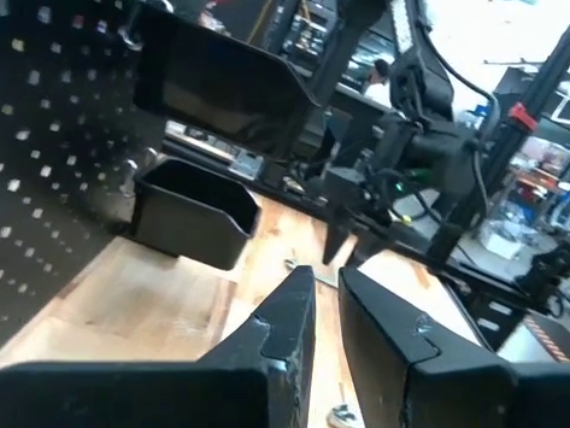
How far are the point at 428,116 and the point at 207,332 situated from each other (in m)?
0.34

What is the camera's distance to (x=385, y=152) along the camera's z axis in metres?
0.47

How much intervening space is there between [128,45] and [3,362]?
20.7cm

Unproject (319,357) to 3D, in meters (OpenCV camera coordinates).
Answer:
(0.034, 0.138, 0.372)

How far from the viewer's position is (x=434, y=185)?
17.75 inches

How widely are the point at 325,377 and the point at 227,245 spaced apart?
150 millimetres

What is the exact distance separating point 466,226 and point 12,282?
71.3cm

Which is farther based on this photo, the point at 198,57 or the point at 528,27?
the point at 528,27

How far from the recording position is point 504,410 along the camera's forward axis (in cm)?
3.7

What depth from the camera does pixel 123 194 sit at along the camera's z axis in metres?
0.35

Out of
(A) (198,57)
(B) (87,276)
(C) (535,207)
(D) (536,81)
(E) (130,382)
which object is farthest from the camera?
(C) (535,207)

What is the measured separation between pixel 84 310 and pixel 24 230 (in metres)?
0.12

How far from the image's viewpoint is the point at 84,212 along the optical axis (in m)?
0.28

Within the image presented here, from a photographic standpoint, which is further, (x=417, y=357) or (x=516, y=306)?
(x=516, y=306)

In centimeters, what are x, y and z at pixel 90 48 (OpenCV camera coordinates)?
(-9.9, -8.4, 19.9)

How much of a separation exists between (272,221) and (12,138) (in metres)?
0.46

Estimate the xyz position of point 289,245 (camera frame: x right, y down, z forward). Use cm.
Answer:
(0.7, 4.5, 56.2)

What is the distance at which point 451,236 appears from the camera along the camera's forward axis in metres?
0.76

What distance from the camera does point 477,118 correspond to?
1.447 ft

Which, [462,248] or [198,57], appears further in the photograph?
[462,248]

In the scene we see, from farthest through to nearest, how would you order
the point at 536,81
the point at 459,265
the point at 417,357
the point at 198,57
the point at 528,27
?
the point at 528,27 > the point at 459,265 > the point at 536,81 > the point at 198,57 > the point at 417,357

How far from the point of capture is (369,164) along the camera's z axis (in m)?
0.48

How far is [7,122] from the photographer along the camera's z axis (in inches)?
6.27
